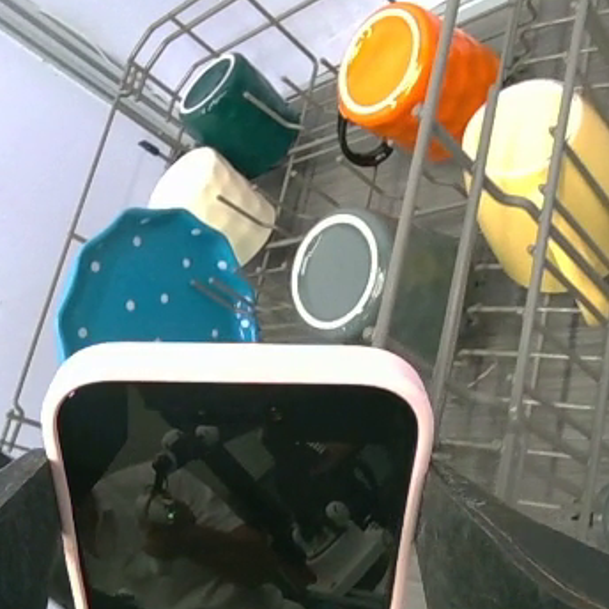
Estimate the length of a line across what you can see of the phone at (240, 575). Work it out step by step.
Actual size ≈ 7.3 cm
Edges: (68, 570), (403, 580)
Size in the image = √((403 - 68)² + (580 - 570)²) = 335 px
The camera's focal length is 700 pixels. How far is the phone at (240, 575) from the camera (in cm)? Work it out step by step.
Distance = focal length × actual size / size in the image = 700 × 7.3 / 335 = 15.3 cm
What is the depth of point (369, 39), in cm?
48.4
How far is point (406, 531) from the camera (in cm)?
14.6
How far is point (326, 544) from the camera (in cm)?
14.9
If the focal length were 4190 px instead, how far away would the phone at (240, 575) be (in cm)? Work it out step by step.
Distance = focal length × actual size / size in the image = 4190 × 7.3 / 335 = 91.3 cm
